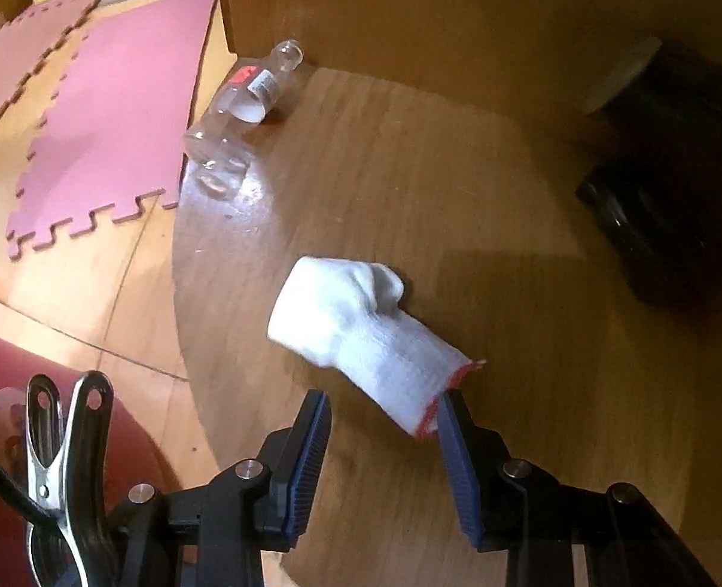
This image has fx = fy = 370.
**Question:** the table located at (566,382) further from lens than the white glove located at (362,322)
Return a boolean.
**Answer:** True

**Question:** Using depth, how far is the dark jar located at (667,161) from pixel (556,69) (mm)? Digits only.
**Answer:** 83

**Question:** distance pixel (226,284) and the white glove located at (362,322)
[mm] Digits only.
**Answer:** 76

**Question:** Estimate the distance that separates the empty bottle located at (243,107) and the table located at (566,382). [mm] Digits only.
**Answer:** 234

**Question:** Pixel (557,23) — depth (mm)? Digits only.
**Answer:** 134

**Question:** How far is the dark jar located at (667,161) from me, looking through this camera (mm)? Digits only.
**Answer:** 133

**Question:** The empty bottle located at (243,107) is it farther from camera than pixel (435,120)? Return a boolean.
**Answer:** False

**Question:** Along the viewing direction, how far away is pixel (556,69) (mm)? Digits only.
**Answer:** 163

